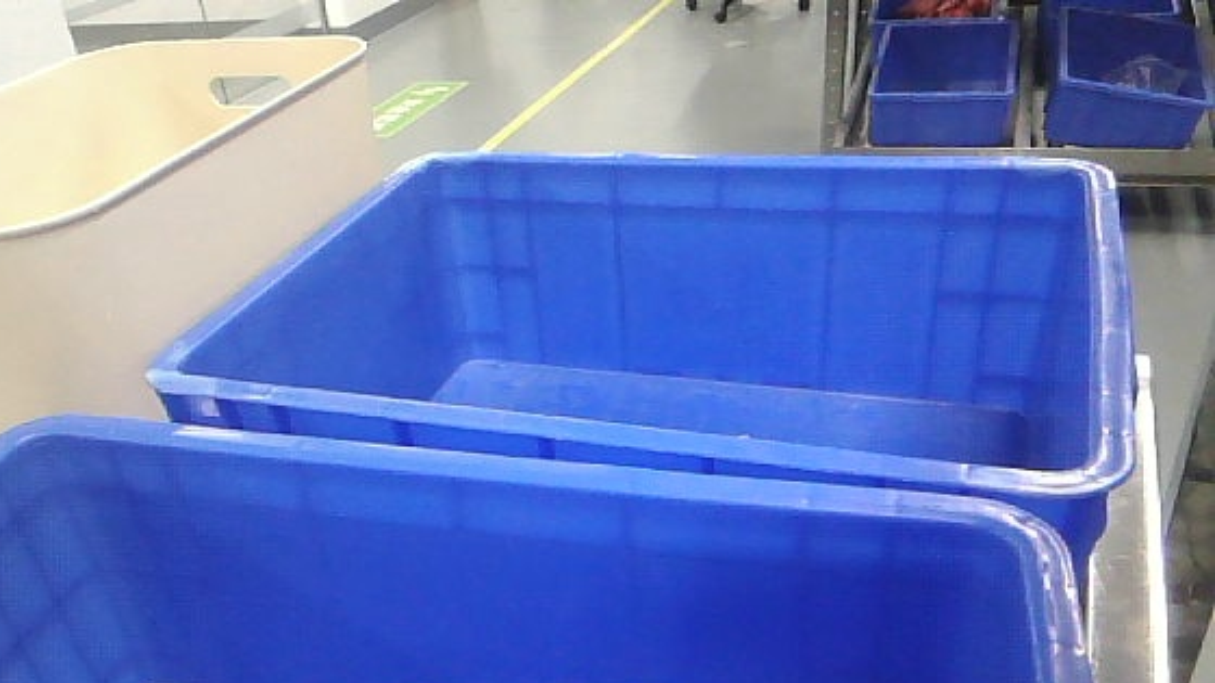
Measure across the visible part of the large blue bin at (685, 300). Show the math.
True size: about 41.2 cm
Edge pixels: (316, 242), (1130, 371)
Size in pixels = sqrt((1130 - 316)^2 + (371 - 242)^2) = 824 px
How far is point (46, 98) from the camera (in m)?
0.769
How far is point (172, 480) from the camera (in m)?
0.452
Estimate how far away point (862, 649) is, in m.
0.387
